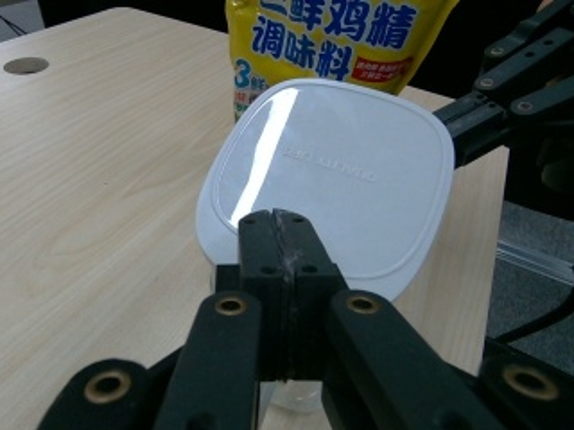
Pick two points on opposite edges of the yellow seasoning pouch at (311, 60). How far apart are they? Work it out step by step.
Physical size ≈ 11.8 cm
Edges: (232, 60), (422, 60)
Size in pixels = 422 - 232 = 190 px
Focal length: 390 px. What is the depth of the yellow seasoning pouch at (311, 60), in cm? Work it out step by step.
Distance from the camera = focal length × physical size / size in pixels = 390 × 11.8 / 190 = 24.2 cm
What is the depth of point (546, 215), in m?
1.532
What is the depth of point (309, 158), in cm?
15.2
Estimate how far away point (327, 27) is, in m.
0.220
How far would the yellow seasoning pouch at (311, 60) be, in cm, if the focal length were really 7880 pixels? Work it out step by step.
Distance from the camera = focal length × physical size / size in pixels = 7880 × 11.8 / 190 = 489.4 cm
